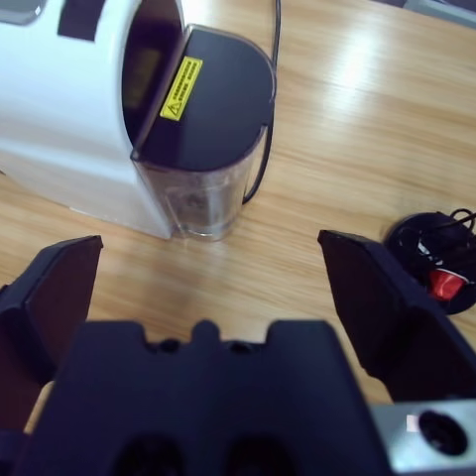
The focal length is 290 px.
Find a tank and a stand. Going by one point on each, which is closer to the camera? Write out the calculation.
Tank: at (206, 148), depth: about 17.2 cm
Stand: at (443, 263), depth: about 29.4 cm
Comparison: 17.2 < 29.4
Closer: tank
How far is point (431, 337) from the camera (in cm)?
6.9
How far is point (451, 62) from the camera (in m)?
0.378
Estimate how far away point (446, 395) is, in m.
0.064
